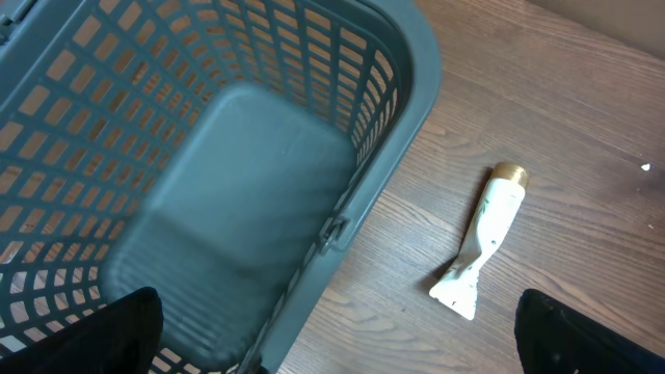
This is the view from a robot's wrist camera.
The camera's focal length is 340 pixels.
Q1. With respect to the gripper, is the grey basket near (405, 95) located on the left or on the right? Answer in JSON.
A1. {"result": "right"}

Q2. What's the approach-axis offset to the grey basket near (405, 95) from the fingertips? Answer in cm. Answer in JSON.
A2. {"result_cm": 15.6}

